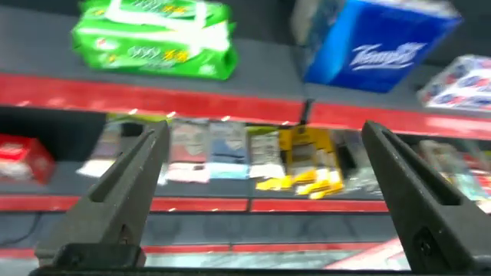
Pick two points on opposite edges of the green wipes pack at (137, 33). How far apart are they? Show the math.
Physical span ≈ 18.4 cm
Opposite edges: (74, 28), (230, 41)
Span in the image = √((230 − 74)² + (41 − 28)²) = 157 px
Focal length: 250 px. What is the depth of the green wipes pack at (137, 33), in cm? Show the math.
Depth = focal length × physical span ÷ span in the image = 250 × 18.4 ÷ 157 = 29.3 cm
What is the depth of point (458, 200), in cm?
7.6
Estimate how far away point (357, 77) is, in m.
0.399
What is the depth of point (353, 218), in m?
1.222
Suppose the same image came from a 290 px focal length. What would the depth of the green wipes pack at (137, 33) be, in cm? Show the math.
Depth = focal length × physical span ÷ span in the image = 290 × 18.4 ÷ 157 = 34.0 cm
